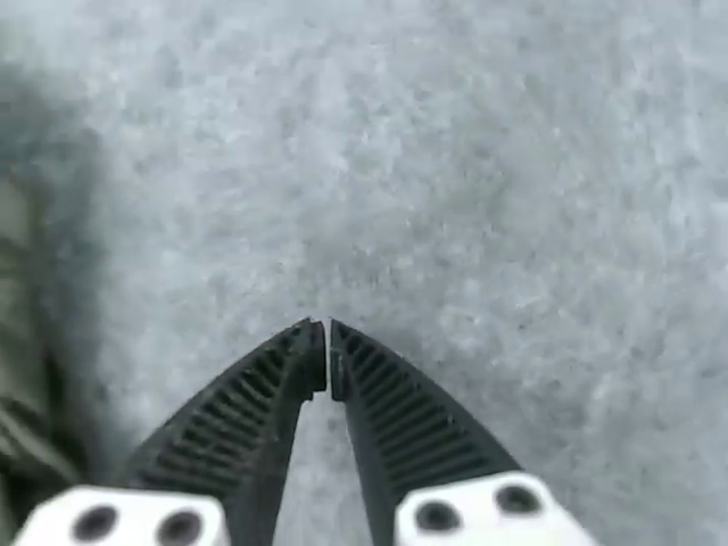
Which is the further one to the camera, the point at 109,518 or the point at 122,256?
the point at 122,256

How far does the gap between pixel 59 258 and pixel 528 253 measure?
121mm

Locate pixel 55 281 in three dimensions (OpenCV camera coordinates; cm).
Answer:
(-7.5, 0.4, 12.8)

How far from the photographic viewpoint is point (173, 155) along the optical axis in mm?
132

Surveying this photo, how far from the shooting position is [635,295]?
145 millimetres

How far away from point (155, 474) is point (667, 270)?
0.139 meters

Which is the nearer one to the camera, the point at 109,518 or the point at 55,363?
the point at 109,518

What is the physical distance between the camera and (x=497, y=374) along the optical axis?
0.459 ft

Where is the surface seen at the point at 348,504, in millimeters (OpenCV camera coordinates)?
(-2, 61, 133)

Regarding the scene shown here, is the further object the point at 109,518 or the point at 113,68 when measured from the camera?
the point at 113,68

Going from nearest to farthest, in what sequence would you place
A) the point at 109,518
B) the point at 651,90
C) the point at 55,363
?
1. the point at 109,518
2. the point at 55,363
3. the point at 651,90

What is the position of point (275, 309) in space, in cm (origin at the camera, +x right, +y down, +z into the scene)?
(-2.1, 1.1, 13.4)

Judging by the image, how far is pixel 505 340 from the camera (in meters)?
0.140

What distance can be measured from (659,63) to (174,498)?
16.4cm

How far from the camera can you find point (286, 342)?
11.8 centimetres

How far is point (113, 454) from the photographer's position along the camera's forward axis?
0.419 ft

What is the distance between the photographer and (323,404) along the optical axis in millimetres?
134

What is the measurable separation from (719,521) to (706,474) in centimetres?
1.4

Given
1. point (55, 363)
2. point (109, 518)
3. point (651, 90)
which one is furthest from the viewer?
point (651, 90)

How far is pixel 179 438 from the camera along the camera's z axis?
0.288 ft

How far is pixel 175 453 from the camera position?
86 mm

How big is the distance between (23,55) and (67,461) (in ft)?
0.333

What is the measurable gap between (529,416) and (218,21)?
5.26 inches
